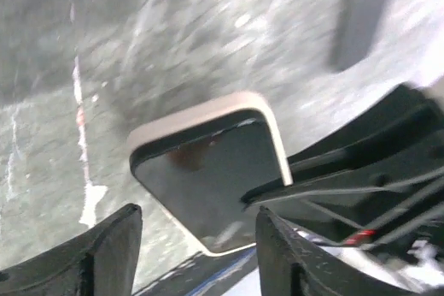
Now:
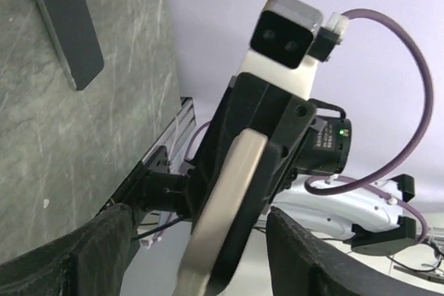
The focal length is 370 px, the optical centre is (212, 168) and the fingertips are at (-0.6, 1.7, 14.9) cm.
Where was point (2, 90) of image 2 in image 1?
[284, 46]
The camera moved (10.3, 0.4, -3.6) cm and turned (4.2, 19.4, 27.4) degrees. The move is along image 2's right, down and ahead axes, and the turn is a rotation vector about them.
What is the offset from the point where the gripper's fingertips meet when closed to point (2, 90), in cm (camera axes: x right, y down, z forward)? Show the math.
Match in image 1: (284, 46)
Lens distortion: small
With the camera's turn undone = (284, 46) rotated by (-4.2, -19.4, -27.4) degrees = (104, 83)
Disparity in x = 104 - 2 = 102 px
Pixels from centre = 104 - 212 = -108 px
Depth = (focal length × move right - pixels from centre × move ahead) / disparity = (370 × 10.3 - (-108) × (-3.6)) / 102 = (3811 - 388.8) / 102 = 3422.2 / 102 = 33.6 cm
Right of the camera ≈ -19.3 cm
Down from the camera ≈ -7.1 cm
From the fingertips = (right, down, depth) - fingertips = (-19.3, -7.1, 33.6) - (-0.6, 1.7, 14.9) = (-18.7, -8.8, 18.7) cm
Would closing now pinch that exact spot? no
